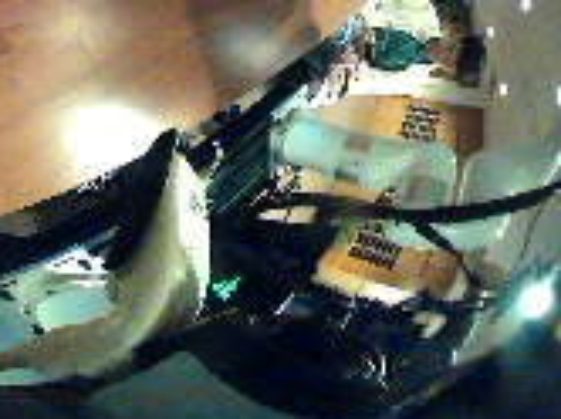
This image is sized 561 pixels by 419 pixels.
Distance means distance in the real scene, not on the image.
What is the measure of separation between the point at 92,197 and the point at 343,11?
532mm

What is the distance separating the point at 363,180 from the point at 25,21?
488mm

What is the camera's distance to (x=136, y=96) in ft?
0.498

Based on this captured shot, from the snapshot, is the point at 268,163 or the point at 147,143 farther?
the point at 268,163

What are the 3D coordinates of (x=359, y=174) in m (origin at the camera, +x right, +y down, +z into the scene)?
(0.130, -0.047, 0.469)

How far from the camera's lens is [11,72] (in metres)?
0.077

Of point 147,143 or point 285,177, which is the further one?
point 285,177

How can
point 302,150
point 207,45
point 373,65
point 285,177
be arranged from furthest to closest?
point 373,65 > point 285,177 > point 302,150 > point 207,45

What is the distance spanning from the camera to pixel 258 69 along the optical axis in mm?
258

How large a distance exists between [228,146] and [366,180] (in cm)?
23.8

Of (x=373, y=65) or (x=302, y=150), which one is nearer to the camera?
(x=302, y=150)

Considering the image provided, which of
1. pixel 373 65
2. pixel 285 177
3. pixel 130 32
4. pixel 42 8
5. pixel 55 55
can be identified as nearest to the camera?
pixel 42 8

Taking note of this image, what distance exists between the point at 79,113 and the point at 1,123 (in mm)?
49

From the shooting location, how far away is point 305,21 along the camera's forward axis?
11.97 inches

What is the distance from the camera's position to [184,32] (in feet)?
0.489

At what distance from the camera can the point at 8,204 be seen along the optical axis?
0.128 metres

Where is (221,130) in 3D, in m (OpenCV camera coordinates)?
(-0.092, -0.121, 0.409)

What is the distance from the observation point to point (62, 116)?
11.8 cm

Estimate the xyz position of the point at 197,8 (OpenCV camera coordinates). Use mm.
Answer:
(-58, -142, 145)

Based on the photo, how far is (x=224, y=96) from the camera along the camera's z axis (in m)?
0.233

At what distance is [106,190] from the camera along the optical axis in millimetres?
306

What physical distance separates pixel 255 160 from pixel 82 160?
343mm

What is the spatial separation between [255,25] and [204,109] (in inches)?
4.04
